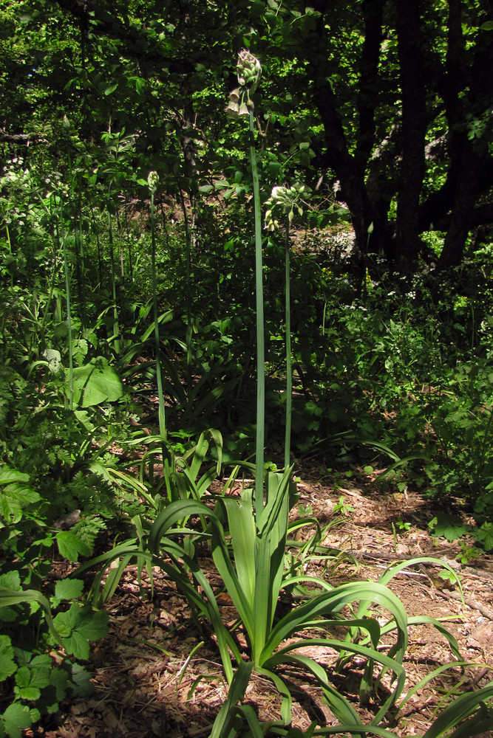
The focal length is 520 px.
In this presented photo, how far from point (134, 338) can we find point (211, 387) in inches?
24.5

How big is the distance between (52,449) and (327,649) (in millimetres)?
1220

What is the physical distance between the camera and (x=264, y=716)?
1463mm

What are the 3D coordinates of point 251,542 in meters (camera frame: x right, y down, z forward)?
(0.02, 0.54, 1.62)

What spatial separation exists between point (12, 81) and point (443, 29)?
5466 millimetres

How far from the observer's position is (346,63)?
7.09 m

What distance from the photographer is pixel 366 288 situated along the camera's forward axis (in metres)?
5.13

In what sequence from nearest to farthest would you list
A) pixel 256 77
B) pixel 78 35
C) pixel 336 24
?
pixel 256 77, pixel 78 35, pixel 336 24

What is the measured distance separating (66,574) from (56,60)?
9.27ft

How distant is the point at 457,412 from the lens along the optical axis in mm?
2449

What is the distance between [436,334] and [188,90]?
2322 mm

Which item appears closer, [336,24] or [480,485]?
[480,485]

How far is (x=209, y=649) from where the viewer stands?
1689 millimetres

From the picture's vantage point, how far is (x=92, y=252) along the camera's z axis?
486cm

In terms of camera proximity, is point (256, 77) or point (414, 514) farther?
point (414, 514)

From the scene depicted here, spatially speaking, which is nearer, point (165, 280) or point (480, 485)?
point (480, 485)

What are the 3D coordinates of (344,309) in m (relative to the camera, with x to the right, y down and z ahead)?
(0.73, -0.44, 3.85)

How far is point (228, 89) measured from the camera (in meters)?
4.71

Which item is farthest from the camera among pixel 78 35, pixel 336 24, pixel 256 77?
pixel 336 24

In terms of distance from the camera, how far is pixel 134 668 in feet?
5.22

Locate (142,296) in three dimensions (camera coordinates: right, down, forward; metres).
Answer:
(-0.92, -0.64, 4.57)

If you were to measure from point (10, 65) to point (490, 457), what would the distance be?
172 inches

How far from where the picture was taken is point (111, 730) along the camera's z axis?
1384 mm
